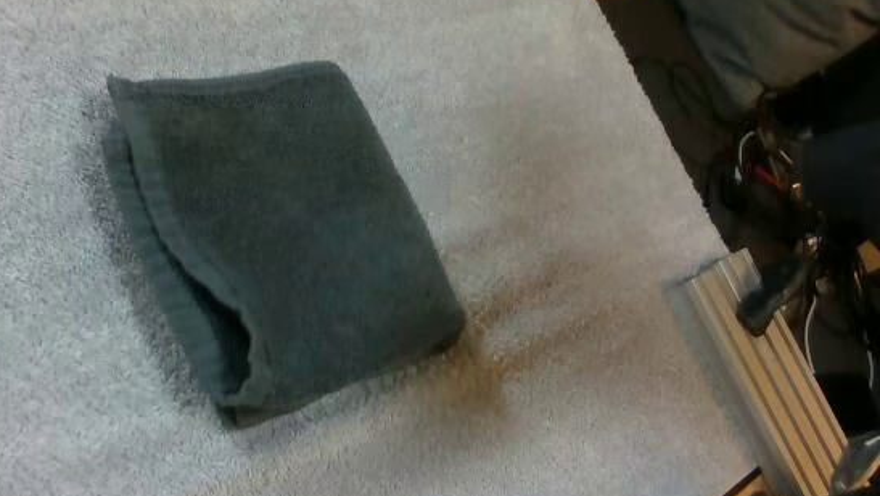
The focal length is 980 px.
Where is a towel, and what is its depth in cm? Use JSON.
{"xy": [285, 243], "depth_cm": 44.5}
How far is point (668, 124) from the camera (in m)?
1.124
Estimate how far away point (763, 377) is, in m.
0.620
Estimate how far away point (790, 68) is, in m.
1.178
